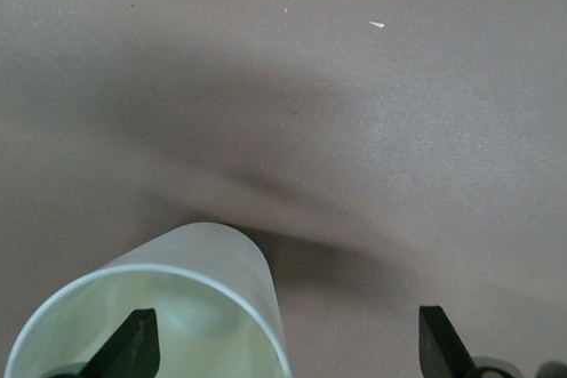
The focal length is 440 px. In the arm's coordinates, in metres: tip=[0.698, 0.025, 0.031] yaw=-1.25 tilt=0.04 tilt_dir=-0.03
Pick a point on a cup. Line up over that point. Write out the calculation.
Cup: at (224, 374)
Where the gripper would land: (288, 313)
Error right in the picture ≈ -0.027 m
Error up in the picture ≈ -0.029 m
Picture right, in the arm's axes = (cos(yaw), sin(yaw)) = (cos(-1.25), sin(-1.25)) = (0.315, -0.949)
Picture up, in the arm's axes = (-sin(yaw), cos(yaw)) = (0.949, 0.315)
Move = error right · picture right + error up · picture up = -0.027 · (0.315, -0.949) + (-0.029) · (0.949, 0.315) = (-0.036, 0.016) m
New position = tip + move = (0.698, 0.025) + (-0.036, 0.016) = (0.662, 0.041) m
Length of the move = √((-0.036)² + 0.016²) = 0.039 m
Lined up to begin with (within 0.02 m)? 0.039 ≥ 0.02, so no
